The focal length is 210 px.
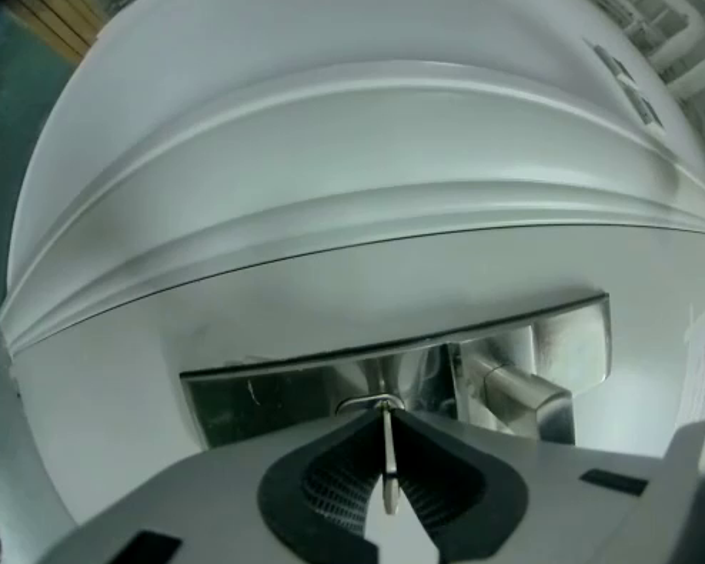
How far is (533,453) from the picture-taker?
0.135 feet

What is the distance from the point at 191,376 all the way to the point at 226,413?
0.034 meters

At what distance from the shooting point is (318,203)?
11.8 centimetres

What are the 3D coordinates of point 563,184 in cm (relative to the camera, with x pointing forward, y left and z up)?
(10.9, -14.9, 7.7)

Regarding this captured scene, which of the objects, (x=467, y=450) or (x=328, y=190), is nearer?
(x=467, y=450)

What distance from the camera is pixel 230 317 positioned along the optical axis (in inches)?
4.79

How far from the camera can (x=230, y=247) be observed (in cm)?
12.3

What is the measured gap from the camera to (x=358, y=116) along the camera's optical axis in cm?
10.9

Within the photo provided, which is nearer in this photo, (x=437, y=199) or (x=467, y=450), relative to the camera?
(x=467, y=450)

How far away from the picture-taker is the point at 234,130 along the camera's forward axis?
4.46 inches

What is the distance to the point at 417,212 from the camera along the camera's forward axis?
0.117 m

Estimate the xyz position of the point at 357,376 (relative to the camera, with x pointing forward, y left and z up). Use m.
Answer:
(0.106, -0.002, -0.049)

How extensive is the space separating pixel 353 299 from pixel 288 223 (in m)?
0.056

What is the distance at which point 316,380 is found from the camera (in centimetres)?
10.7

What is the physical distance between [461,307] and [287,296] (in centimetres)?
9.9

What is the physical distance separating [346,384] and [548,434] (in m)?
0.097

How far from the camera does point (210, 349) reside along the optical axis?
12.1 cm

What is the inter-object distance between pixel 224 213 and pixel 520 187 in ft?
0.604

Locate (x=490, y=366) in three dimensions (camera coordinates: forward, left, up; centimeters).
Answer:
(9.8, -7.5, -4.5)

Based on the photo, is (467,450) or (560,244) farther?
(560,244)

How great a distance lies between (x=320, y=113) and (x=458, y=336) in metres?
0.149
